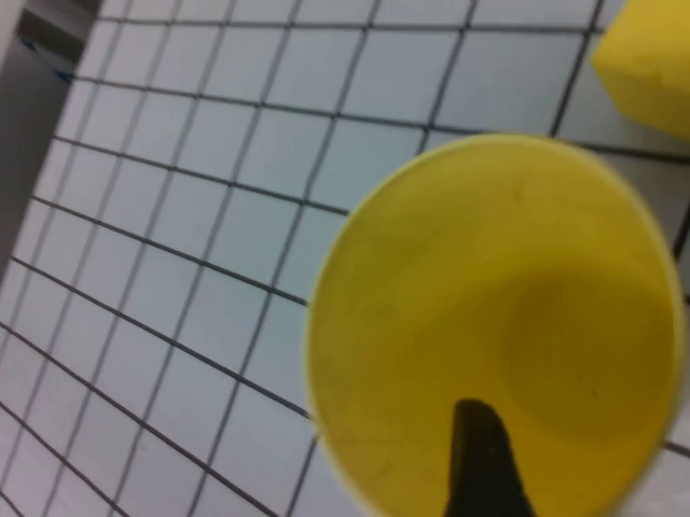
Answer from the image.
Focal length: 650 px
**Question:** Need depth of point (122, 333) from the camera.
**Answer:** 32 centimeters.

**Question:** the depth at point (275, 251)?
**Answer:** 27 centimeters.

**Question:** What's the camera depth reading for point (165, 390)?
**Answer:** 29 centimeters.

